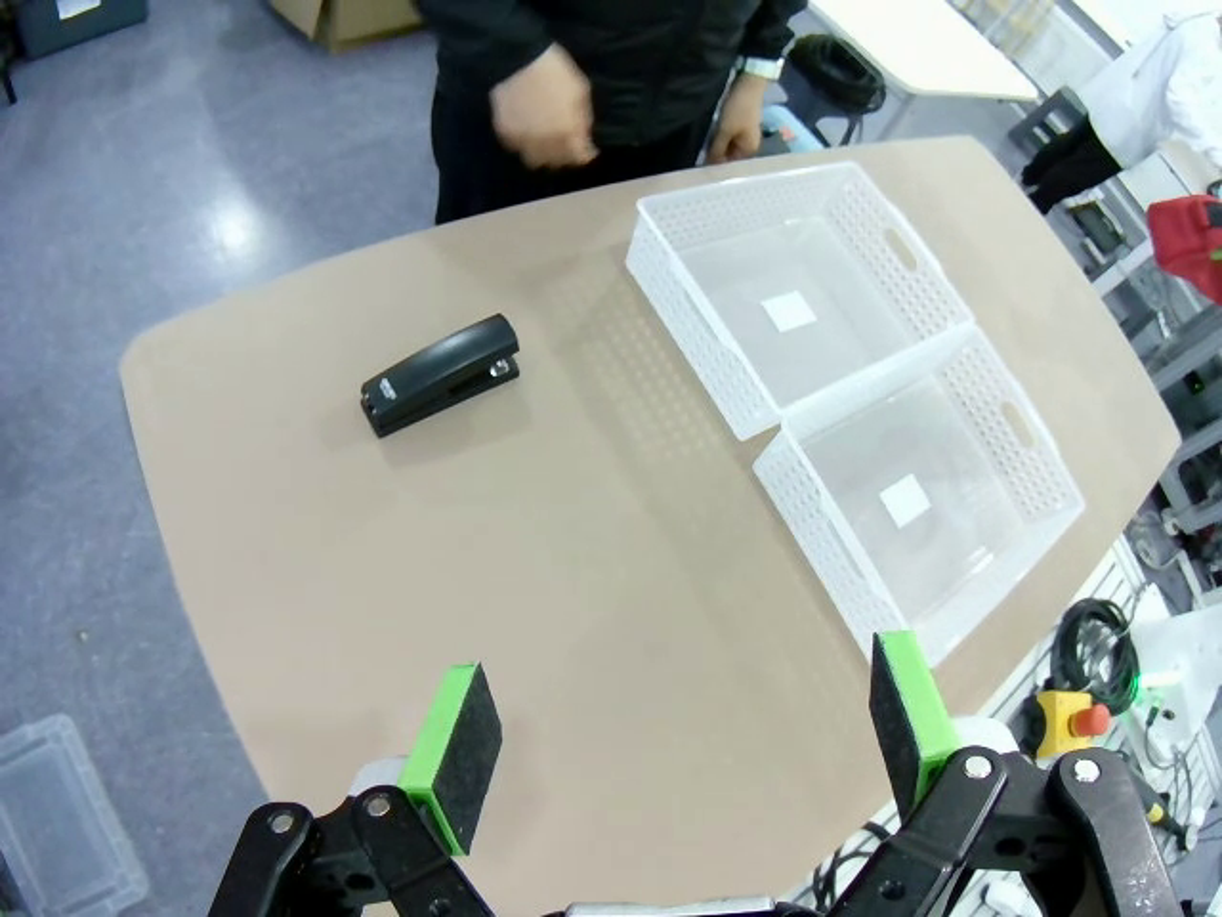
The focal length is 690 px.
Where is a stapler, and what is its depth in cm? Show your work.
Pixel: (442, 373)
Edges: (363, 411), (516, 340)
Span in pixels = √((516 − 363)² + (411 − 340)²) = 169 px
Real span ≈ 11.7 cm
Depth = focal length × real span / span in pixels = 690 × 11.7 / 169 = 47.8 cm
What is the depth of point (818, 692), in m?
0.500
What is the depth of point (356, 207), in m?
1.628
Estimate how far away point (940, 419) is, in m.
0.647
